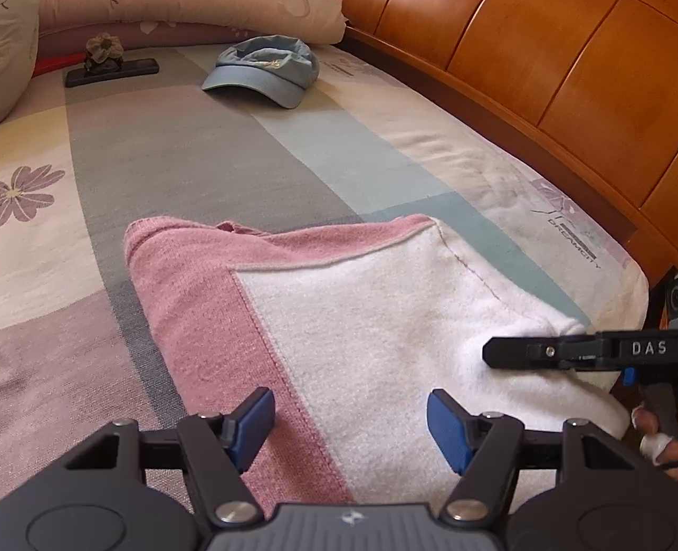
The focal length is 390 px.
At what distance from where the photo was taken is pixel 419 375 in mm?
189

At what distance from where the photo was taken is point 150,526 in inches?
1.96

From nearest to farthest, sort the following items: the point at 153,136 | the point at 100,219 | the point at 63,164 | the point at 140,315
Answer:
the point at 140,315 → the point at 100,219 → the point at 63,164 → the point at 153,136

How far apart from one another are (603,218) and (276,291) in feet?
2.227

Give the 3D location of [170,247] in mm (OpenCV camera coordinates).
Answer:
(-104, -19, 227)

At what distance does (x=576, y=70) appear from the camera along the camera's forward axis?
1.927ft

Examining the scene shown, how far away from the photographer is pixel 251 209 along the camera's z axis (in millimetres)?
348

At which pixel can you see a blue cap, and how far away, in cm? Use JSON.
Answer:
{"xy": [264, 70], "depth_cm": 54.1}

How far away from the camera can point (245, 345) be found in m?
0.181

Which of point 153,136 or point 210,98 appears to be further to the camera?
point 210,98

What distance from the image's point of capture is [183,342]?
19.1 centimetres

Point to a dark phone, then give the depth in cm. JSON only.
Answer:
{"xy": [110, 72], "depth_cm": 49.4}

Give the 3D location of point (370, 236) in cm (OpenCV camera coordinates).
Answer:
(2.2, -2.8, 27.8)

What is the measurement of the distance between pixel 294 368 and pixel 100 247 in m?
0.203

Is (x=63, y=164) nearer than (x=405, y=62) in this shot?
Yes

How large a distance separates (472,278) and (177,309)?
0.186 metres

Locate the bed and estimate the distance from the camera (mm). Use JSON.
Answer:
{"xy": [155, 169], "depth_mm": 355}

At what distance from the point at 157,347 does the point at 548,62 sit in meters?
0.818

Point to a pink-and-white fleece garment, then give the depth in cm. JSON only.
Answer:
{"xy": [356, 316], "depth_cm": 21.2}

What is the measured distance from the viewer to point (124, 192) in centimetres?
32.0

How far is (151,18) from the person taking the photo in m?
0.590

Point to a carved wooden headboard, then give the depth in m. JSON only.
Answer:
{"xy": [540, 53], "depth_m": 0.631}
